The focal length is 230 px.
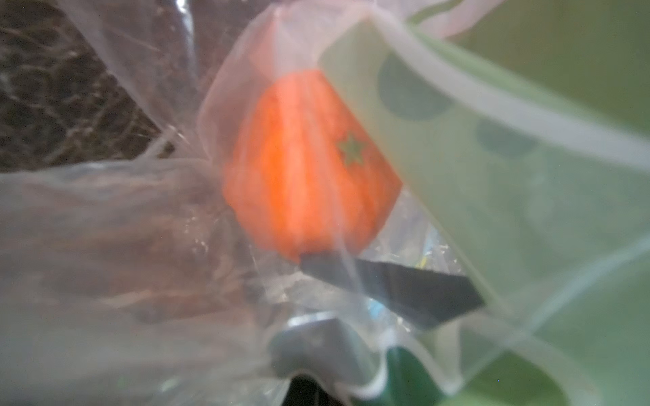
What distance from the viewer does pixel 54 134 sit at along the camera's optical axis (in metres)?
0.081

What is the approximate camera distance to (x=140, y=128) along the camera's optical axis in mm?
93

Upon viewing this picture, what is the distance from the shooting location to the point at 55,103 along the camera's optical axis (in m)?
0.082

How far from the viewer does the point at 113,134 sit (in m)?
0.090

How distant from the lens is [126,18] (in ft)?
0.302

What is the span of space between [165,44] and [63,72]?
0.037m

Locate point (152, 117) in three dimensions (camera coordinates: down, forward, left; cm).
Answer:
(-3.3, 9.5, 7.1)

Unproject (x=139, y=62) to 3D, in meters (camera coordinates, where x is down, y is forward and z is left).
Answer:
(-0.055, 0.095, 0.077)

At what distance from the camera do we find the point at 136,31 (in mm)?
94

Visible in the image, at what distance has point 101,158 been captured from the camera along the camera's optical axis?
0.287 feet

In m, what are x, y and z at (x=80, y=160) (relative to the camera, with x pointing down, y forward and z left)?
(-0.015, 0.085, 0.090)

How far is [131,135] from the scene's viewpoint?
9.2 centimetres

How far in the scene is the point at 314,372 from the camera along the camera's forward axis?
6.8 cm
